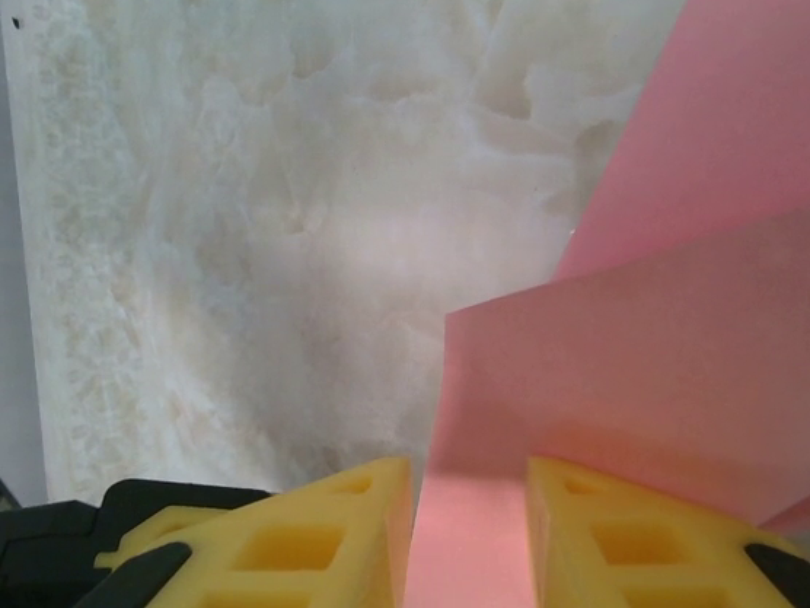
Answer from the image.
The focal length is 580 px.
In this image, the pink paper seen at (733, 371) sits on the gripper's right.
In the gripper's camera frame, the direction toward the pink paper seen at (733, 371) is up.
